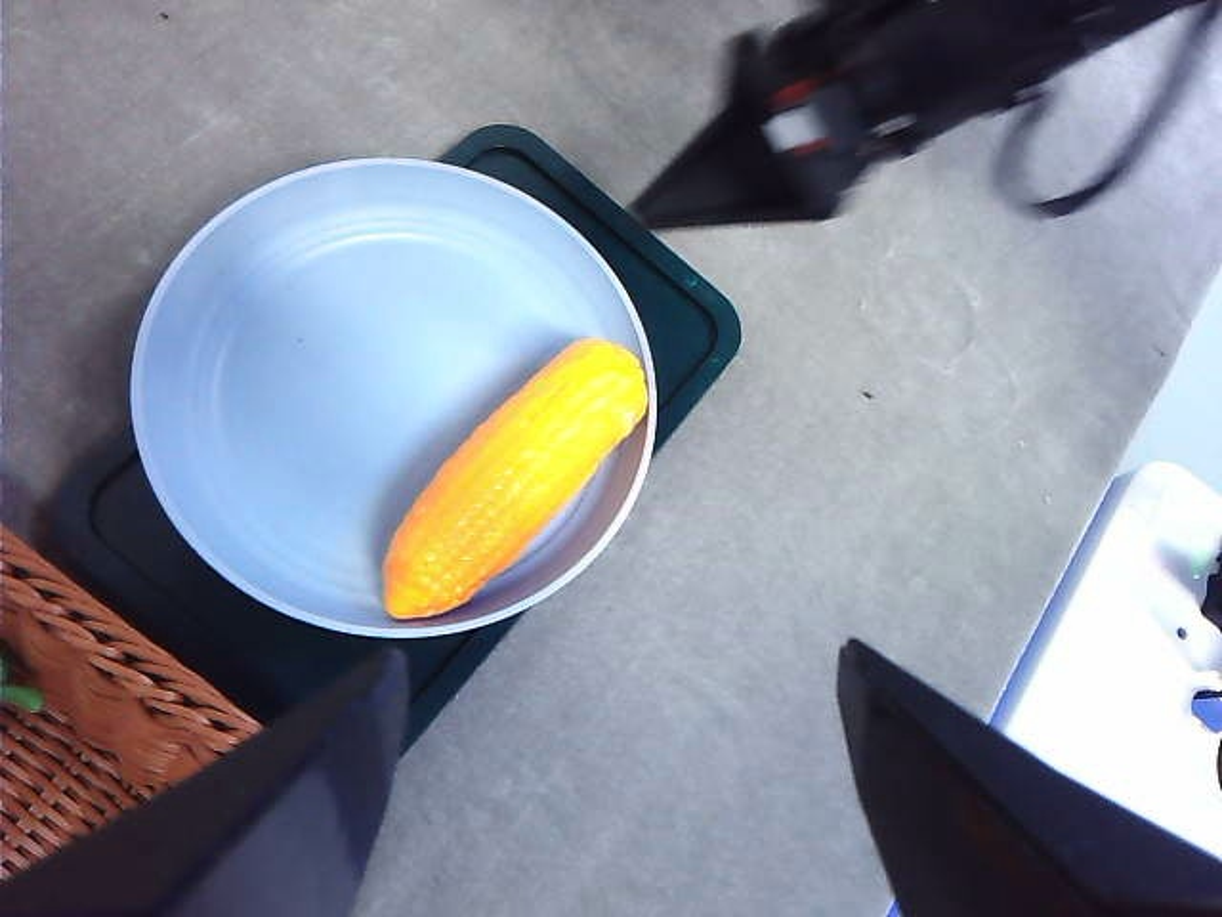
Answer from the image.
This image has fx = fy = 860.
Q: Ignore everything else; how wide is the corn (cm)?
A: The estimated width of the corn is 4.5 cm.
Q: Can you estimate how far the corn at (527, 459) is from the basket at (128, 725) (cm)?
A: The estimated distance from the corn at (527, 459) to the basket at (128, 725) is 16.1 cm.
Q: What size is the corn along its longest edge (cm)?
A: Physically, the corn is about 14.1 cm in length.
